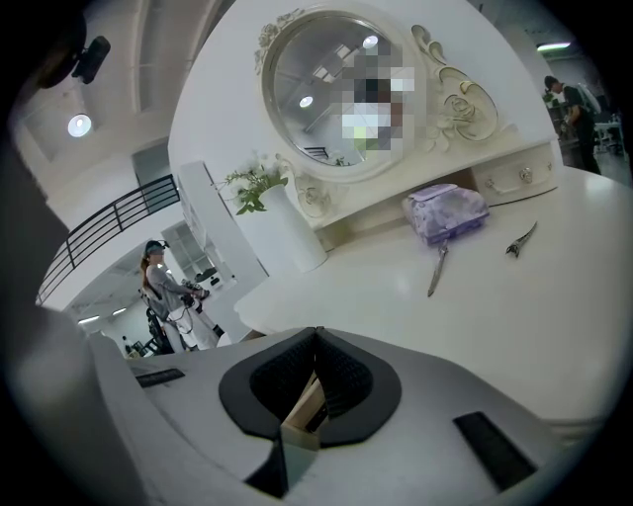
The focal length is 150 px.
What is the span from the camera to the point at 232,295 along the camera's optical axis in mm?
1098

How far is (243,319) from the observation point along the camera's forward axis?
35.3 centimetres

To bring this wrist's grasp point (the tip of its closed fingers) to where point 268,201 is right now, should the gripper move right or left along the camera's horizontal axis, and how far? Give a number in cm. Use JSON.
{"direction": "left", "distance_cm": 11.8}

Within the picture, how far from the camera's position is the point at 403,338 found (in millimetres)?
107

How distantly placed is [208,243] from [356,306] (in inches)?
67.93

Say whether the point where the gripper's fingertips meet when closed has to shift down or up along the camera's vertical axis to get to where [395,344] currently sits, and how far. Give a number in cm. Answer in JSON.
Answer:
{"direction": "down", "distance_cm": 2.5}

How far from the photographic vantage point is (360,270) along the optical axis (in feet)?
0.853

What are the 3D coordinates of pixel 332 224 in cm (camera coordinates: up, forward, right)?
(8.9, 47.2, 5.0)

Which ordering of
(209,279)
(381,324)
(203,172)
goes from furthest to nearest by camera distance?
(209,279) > (203,172) > (381,324)

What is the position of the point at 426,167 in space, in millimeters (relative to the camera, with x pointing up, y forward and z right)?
(202, 278, 260)

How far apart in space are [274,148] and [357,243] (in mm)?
494

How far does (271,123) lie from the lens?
1.471 feet

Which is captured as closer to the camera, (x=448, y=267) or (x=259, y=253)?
(x=448, y=267)

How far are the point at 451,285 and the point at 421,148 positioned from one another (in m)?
0.329

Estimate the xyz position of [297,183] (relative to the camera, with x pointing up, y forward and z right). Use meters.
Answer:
(0.266, 0.540, -0.076)

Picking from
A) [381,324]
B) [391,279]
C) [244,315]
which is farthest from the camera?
[244,315]

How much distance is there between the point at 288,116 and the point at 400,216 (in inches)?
21.07

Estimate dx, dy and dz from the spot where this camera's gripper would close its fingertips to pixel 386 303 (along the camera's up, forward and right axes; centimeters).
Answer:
(-0.5, 4.9, 8.5)

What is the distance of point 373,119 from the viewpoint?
1.019 ft

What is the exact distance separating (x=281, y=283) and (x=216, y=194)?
1196 mm

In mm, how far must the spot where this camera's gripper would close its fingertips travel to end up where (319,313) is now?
110

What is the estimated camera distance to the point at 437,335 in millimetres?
89

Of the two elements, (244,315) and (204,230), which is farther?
(204,230)

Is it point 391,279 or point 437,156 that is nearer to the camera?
point 391,279

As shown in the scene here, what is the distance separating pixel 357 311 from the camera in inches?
6.74

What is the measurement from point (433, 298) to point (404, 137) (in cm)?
36.1

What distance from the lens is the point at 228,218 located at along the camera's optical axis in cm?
117.3
